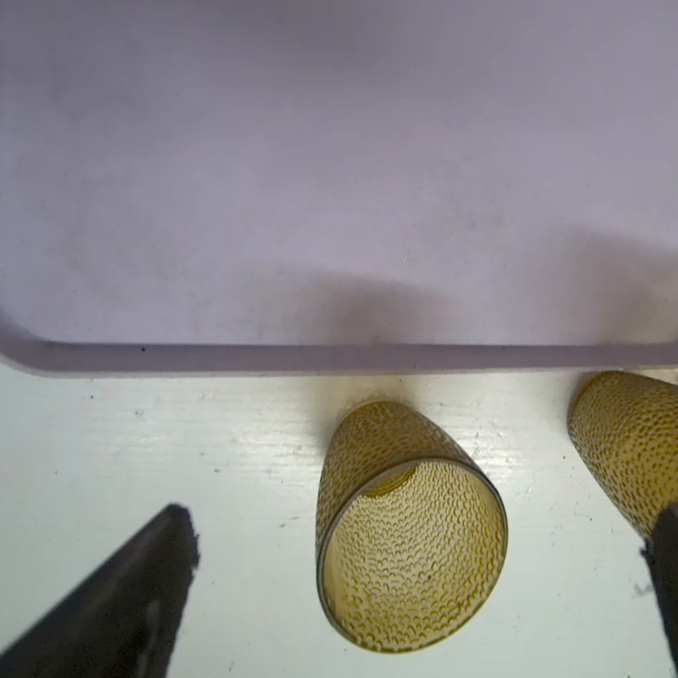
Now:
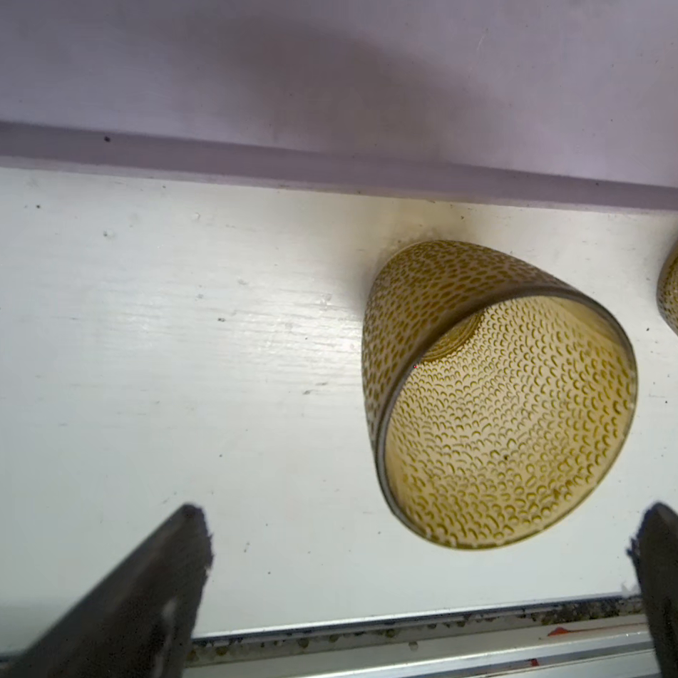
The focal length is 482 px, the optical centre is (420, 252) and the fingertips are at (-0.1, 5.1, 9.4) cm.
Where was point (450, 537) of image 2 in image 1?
[376, 644]
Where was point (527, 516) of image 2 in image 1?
[438, 625]
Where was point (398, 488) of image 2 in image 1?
[337, 605]
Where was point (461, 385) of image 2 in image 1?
[403, 515]
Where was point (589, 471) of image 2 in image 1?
[482, 587]
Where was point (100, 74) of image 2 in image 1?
[141, 307]
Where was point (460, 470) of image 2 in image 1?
[394, 589]
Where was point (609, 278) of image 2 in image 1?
[524, 418]
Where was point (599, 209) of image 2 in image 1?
[504, 370]
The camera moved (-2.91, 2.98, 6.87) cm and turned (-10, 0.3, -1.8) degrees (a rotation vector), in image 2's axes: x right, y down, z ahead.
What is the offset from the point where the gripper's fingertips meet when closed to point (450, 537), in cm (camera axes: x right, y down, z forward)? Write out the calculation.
Same point in image 1: (376, 644)
Lens distortion: small
Without the rotation = (376, 644) rotated by (10, -0.3, 1.8) degrees = (369, 519)
Shift in x = 369 - 450 = -81 px
Pixels from centre = 369 - 420 = -51 px
Depth = (focal length * move right - pixels from centre * move ahead) / shift = (482 * (-2.91) - (-51) * 6.87) / (-81) = (-1402.62 - (-350.37)) / (-81) = -1052.25 / (-81) = 13.0 cm
Right of the camera ≈ 0.8 cm
Down from the camera ≈ 7.2 cm
Offset = (right, down, depth) - fingertips = (0.8, 7.2, 13.0) - (-0.1, 5.1, 9.4) = (0.9, 2.1, 3.6) cm
Between the fingers? no
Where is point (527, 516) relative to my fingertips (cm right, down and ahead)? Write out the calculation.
Same point in image 1: (438, 625)
Lens distortion: small
Without the rotation = (438, 625) rotated by (10, -0.3, 1.8) degrees = (424, 506)
Shift in x = 424 - 527 = -103 px
Pixels from centre = 424 - 420 = 4 px
Depth = (focal length * move right - pixels from centre * move ahead) / shift = (482 * (-2.91) - 4 * 6.87) / (-103) = (-1402.62 - 27.48) / (-103) = -1430.1 / (-103) = 13.9 cm
Right of the camera ≈ 3.1 cm
Down from the camera ≈ 7.1 cm
Offset = (right, down, depth) - fingertips = (3.1, 7.1, 13.9) - (-0.1, 5.1, 9.4) = (3.2, 2.0, 4.5) cm
Between the fingers? no
